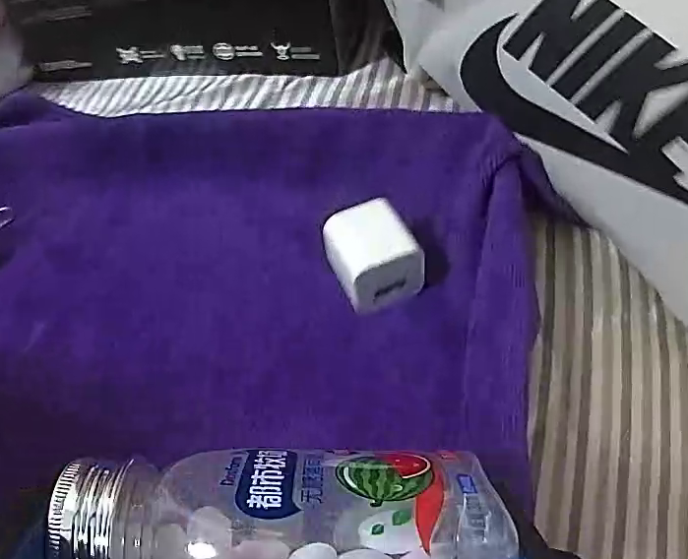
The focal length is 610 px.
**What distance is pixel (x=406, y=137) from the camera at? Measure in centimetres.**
I'd estimate 23.8 cm.

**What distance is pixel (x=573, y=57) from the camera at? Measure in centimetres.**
I'd estimate 18.9 cm.

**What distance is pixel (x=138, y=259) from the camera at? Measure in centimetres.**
I'd estimate 24.9 cm.

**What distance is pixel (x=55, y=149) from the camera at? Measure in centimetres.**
I'd estimate 26.8 cm.

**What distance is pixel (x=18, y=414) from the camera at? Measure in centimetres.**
I'd estimate 20.8 cm.

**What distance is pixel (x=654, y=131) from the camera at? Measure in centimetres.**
I'd estimate 17.2 cm.

